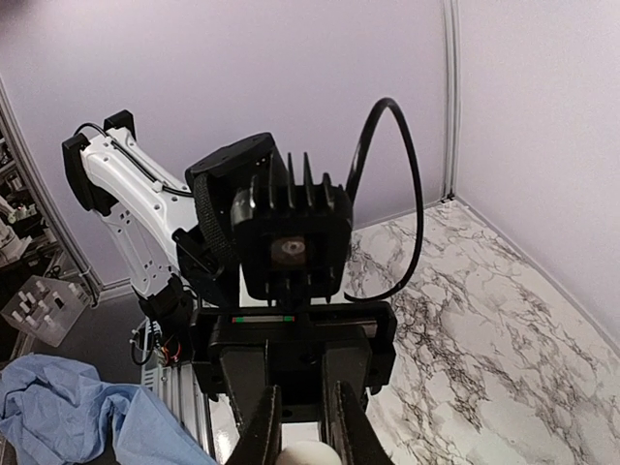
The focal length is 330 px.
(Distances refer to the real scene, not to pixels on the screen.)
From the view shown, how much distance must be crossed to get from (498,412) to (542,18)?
0.686 m

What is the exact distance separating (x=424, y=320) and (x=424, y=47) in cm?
62.5

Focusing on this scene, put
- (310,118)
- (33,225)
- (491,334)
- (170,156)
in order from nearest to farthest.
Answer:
(491,334) → (170,156) → (310,118) → (33,225)

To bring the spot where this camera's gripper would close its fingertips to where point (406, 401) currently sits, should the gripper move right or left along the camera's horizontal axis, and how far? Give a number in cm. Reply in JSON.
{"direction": "right", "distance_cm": 16.0}

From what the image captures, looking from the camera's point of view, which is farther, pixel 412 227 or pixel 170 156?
pixel 412 227

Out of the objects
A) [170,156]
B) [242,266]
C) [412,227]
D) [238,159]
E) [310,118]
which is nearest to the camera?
[242,266]

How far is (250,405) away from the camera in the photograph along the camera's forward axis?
0.118 meters

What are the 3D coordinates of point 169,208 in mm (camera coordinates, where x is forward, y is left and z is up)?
(297, 124, 19)

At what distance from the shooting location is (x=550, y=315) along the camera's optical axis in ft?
1.649

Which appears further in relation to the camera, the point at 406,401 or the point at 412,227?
the point at 412,227

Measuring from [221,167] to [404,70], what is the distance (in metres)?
0.692

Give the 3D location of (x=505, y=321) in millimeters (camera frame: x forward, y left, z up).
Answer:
(524, -377, -169)

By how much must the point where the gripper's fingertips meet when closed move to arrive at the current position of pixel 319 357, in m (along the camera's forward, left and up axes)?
(0.051, -0.007, -0.007)

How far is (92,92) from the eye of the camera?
0.552 m

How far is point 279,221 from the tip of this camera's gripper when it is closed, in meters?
0.055

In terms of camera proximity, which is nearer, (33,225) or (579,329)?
(579,329)

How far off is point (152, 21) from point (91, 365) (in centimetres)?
70.1

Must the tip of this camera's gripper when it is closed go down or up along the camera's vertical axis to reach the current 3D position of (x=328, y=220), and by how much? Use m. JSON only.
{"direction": "up", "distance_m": 0.054}

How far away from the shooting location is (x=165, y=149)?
663 mm

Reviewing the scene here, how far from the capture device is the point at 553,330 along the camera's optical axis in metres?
0.474

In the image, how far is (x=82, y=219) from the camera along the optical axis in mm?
683

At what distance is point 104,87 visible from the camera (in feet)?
1.824

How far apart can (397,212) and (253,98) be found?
0.503m

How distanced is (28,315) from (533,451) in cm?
111.8

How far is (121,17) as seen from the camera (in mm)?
495

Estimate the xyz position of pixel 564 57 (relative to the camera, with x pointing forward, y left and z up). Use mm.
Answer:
(412, -471, 307)

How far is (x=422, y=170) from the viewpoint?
0.875 meters
